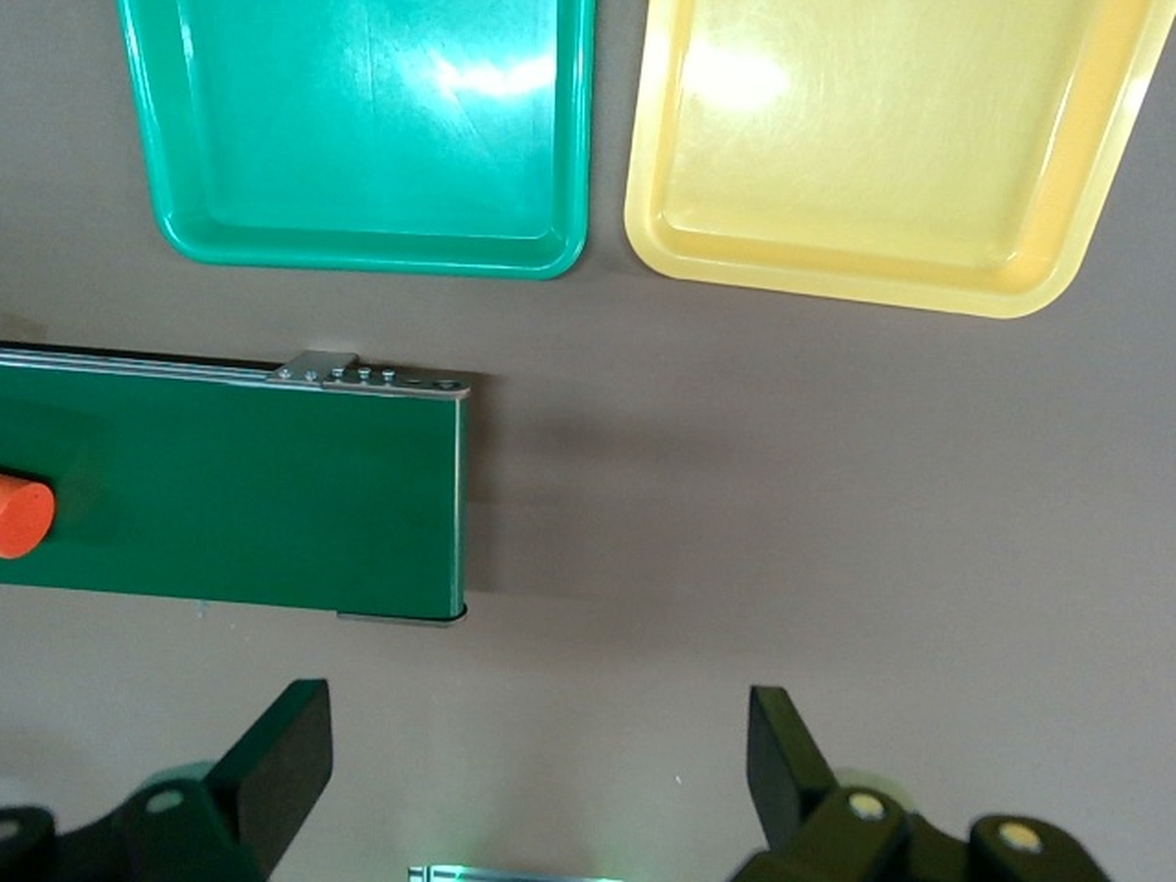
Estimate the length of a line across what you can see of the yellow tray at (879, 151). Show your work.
Physical span ≈ 26.4 cm
Edge pixels: (633, 158), (1119, 158)
Span in the image = 1119 - 633 = 486 px
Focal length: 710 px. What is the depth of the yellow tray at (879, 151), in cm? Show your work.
Distance = focal length * physical span / span in the image = 710 * 26.4 / 486 = 38.6 cm
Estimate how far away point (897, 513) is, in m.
0.495
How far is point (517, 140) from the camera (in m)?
0.412
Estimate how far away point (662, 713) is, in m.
0.569
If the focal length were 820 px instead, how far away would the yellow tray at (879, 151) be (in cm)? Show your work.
Distance = focal length * physical span / span in the image = 820 * 26.4 / 486 = 44.5 cm
